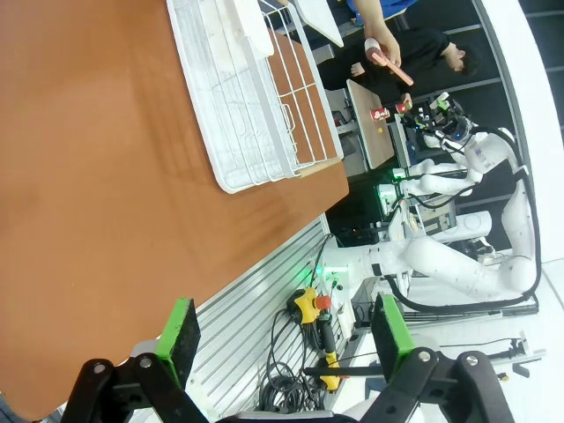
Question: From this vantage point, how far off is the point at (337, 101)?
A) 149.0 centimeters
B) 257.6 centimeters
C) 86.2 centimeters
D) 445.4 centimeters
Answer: B

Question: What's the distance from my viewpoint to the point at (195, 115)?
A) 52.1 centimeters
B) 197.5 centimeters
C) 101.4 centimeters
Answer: A

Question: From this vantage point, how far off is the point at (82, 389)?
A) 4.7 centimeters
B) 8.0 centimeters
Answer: B

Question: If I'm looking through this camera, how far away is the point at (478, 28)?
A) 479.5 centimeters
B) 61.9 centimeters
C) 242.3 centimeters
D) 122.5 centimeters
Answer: C

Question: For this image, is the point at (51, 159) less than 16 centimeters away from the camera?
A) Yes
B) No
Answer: B

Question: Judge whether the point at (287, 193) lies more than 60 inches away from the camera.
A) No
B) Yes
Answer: A

